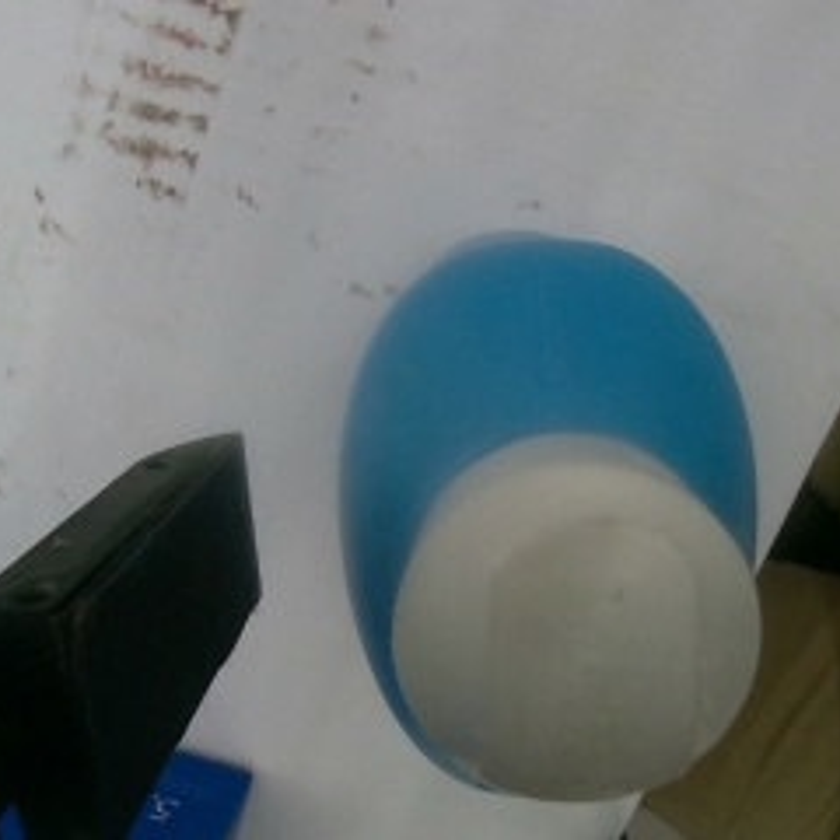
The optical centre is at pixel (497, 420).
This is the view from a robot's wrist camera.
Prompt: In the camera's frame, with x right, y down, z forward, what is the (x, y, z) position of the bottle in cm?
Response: (0.5, 0.3, 6.8)

